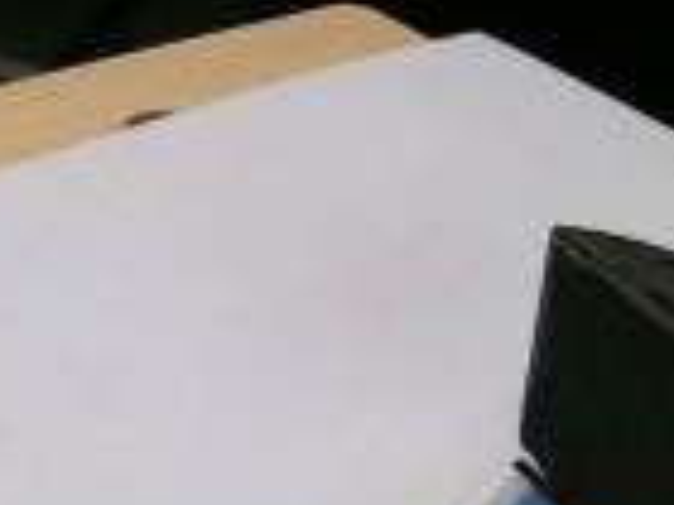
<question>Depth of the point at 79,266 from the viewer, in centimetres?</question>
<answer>about 42.4 centimetres</answer>
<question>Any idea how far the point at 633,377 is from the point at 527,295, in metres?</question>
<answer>about 0.396 metres</answer>
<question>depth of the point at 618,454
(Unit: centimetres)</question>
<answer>about 9.7 centimetres</answer>
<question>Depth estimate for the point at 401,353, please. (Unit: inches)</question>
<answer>about 17.1 inches</answer>
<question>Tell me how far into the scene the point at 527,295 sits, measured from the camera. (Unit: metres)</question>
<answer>about 0.487 metres</answer>
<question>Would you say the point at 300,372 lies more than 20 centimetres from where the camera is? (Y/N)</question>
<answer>Y</answer>
